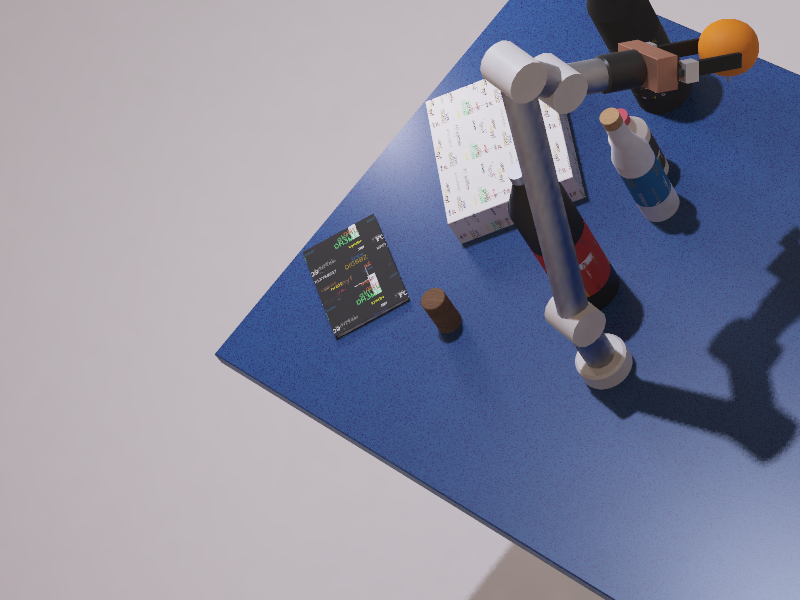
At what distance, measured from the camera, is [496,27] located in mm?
4376

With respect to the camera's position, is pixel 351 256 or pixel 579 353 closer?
pixel 579 353

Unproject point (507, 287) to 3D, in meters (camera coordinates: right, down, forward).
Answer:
(0.163, -0.019, 4.071)

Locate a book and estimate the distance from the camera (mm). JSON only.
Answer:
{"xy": [355, 276], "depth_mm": 4194}

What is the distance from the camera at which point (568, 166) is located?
4.078 meters

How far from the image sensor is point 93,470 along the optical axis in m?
5.443

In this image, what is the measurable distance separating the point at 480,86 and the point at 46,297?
1.795m

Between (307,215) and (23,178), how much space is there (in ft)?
2.535

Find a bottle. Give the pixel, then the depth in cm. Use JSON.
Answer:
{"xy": [639, 169], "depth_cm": 392.1}

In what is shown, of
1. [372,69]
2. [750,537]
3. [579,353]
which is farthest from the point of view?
[372,69]

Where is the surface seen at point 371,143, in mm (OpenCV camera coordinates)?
(-60, -329, 5627)

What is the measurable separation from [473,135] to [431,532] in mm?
1085

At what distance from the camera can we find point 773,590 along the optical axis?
3.604 m

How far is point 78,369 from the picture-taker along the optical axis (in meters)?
5.612

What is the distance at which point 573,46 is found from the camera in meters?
4.285

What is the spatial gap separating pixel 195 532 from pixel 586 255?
1604mm

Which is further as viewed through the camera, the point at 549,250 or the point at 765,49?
the point at 765,49

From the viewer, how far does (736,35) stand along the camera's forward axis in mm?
3671

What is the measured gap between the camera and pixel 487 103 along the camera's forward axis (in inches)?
165.94
